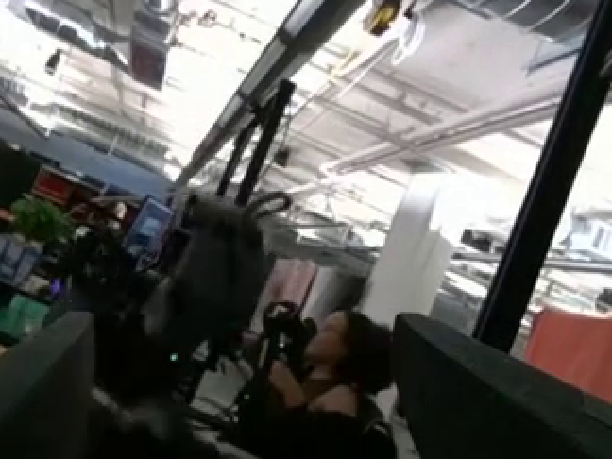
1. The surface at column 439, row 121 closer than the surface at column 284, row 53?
No.
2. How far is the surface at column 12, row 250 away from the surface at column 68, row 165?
3.93 m.
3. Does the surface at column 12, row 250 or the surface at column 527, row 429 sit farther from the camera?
The surface at column 12, row 250.
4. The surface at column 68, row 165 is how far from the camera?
5.57 m.
